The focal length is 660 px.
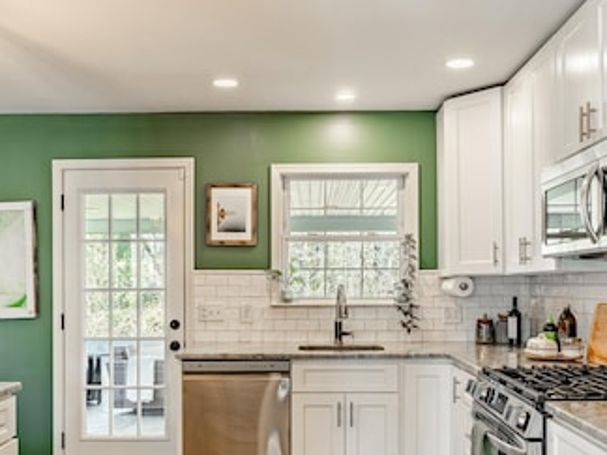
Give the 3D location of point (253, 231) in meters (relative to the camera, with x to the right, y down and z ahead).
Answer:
(-0.34, 0.03, 4.40)

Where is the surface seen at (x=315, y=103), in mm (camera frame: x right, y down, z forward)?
(61, -784, 4346)

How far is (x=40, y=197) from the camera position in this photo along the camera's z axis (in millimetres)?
4344

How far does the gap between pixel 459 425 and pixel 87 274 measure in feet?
8.35

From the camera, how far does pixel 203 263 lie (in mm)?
4390

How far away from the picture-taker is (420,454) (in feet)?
12.3

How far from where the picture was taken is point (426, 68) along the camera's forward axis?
12.2 feet

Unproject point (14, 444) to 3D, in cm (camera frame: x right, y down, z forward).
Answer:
(-119, 89, 250)

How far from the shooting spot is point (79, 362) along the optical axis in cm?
425

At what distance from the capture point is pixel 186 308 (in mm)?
4339

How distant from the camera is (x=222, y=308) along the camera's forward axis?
4.35 meters

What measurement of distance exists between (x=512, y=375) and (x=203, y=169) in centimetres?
254

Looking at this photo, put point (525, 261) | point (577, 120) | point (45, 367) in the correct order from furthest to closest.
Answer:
point (45, 367)
point (525, 261)
point (577, 120)

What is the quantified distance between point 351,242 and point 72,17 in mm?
2352

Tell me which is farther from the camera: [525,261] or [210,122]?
[210,122]

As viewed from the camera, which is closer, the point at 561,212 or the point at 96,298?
the point at 561,212

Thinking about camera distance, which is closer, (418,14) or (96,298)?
(418,14)

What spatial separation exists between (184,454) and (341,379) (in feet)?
3.28

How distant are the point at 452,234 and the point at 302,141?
3.79ft

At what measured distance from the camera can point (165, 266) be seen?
4362mm

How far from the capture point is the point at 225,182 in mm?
4432

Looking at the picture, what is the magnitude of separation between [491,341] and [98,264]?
2.62 metres

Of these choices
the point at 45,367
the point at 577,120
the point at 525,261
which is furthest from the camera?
the point at 45,367
